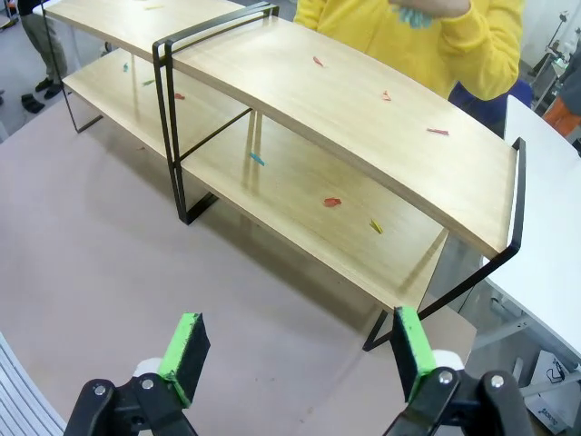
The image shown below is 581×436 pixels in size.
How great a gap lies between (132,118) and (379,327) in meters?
0.571

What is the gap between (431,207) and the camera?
0.266 m

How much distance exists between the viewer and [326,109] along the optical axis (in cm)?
30.7

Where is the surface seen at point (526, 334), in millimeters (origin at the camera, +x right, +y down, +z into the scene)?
(1322, 614, 1433)

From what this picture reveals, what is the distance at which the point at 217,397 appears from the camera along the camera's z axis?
0.448m

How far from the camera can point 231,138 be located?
51.5cm

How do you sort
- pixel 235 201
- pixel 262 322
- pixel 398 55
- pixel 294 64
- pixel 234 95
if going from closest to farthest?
pixel 234 95
pixel 294 64
pixel 235 201
pixel 262 322
pixel 398 55

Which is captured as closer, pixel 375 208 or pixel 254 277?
pixel 375 208

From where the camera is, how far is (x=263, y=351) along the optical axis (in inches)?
19.67

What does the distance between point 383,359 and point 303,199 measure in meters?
0.307

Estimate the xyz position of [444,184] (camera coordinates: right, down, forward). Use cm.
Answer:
(14.3, -3.7, 28.0)

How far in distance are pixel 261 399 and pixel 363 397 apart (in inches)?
6.55

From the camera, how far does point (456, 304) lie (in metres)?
1.404

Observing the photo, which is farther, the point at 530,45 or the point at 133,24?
the point at 530,45

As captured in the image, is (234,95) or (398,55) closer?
(234,95)

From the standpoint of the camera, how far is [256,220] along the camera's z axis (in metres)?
0.445

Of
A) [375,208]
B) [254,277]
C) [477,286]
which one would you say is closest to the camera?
[375,208]

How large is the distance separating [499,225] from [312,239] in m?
0.239

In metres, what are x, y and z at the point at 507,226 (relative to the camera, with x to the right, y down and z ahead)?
(0.208, 0.002, 0.268)

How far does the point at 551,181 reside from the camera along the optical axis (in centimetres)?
91.4

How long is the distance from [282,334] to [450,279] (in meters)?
1.332

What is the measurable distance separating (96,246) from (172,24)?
0.409 meters

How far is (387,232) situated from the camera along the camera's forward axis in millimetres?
464
